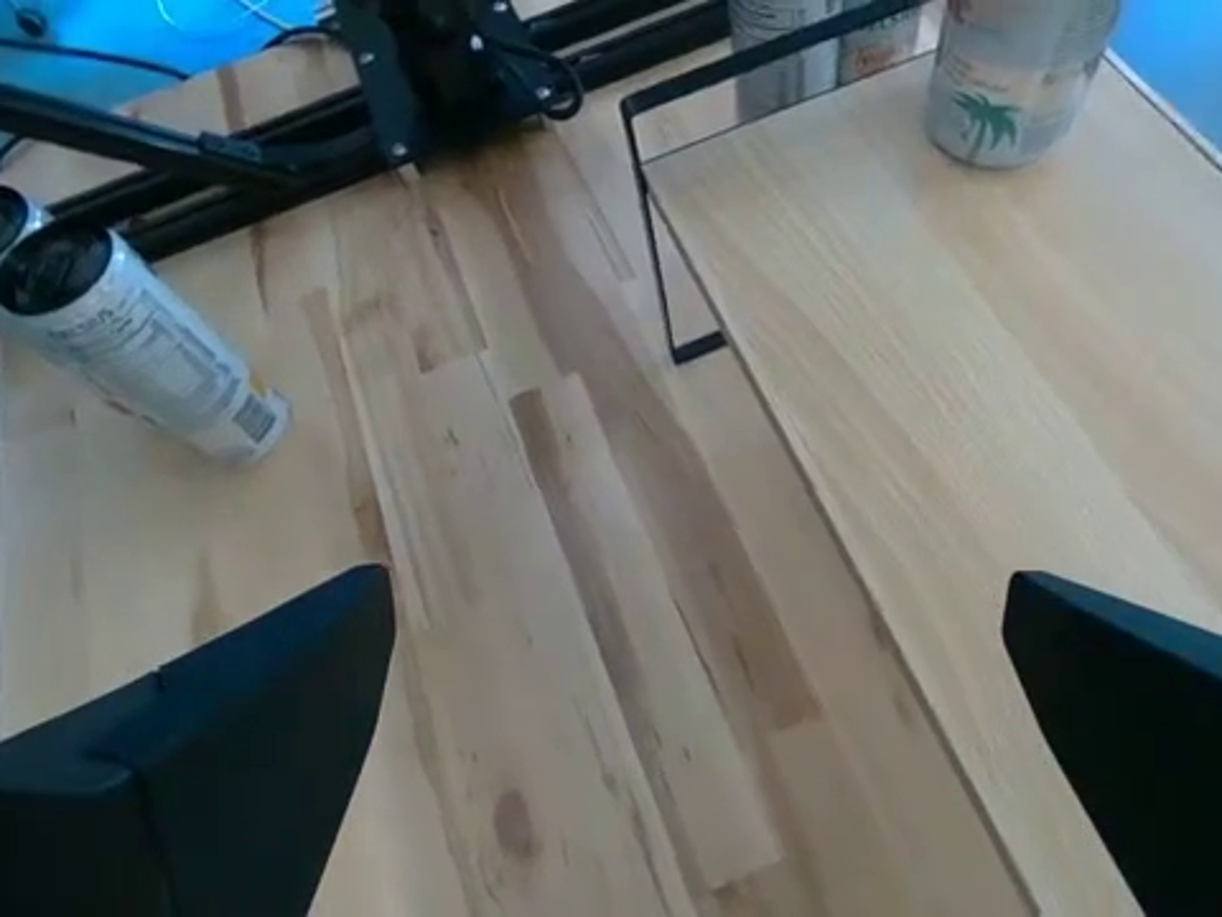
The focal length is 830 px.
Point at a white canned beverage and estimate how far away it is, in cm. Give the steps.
Pixel: (1024, 47)
Edges: (933, 84), (1088, 84)
Apparent size = 1088 - 933 = 155 px
Actual size ≈ 5.3 cm
Distance from the camera = focal length * actual size / apparent size = 830 * 5.3 / 155 = 28.4 cm
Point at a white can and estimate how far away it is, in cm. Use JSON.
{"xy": [793, 77], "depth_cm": 37.0}
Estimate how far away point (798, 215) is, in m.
0.329
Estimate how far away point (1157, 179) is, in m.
0.312
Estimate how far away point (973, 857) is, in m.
0.350
